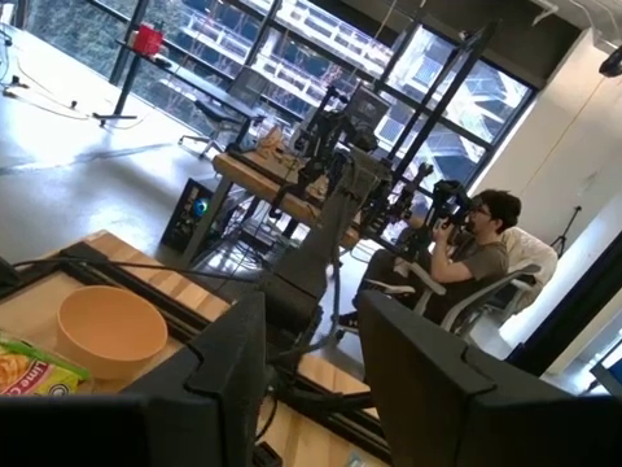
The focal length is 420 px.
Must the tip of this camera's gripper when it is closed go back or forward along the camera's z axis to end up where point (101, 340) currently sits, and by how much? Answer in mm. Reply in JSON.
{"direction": "forward", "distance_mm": 471}

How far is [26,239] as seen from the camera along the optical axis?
2012 millimetres

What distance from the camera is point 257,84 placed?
13.841 ft

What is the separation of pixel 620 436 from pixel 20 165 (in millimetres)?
3219

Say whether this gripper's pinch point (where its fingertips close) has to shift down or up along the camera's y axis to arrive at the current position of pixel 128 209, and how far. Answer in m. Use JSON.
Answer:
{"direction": "up", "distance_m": 0.188}

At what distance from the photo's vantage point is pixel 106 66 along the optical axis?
4.419m

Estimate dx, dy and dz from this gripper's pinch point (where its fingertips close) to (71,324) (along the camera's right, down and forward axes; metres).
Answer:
(-0.328, 0.104, 0.436)

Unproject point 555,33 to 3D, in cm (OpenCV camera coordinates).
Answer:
(235.3, -193.8, 423.0)

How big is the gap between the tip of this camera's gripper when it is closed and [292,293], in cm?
36.1

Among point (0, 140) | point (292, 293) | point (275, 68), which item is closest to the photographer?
point (292, 293)

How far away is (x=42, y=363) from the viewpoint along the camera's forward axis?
405 millimetres

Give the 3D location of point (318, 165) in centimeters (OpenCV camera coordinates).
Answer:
(3.1, -34.4, 214.0)

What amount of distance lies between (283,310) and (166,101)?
14.981 ft

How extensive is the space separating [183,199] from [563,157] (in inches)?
142.31

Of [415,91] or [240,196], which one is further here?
[415,91]

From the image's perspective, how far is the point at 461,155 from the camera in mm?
4535

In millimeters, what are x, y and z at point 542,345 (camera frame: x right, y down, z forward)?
(332, 162, 626)

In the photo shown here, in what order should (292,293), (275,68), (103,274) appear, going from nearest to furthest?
1. (292,293)
2. (103,274)
3. (275,68)

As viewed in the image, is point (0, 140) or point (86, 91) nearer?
point (0, 140)

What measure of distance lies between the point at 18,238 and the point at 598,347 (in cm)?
491.4

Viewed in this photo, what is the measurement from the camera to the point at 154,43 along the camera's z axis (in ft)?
13.003

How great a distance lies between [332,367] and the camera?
2.882ft

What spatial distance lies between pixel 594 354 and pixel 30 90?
5989 millimetres

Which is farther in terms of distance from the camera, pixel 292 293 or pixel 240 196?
pixel 240 196

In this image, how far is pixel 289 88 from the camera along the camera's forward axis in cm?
420.6

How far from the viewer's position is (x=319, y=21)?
4.071 metres

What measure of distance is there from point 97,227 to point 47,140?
117.4cm
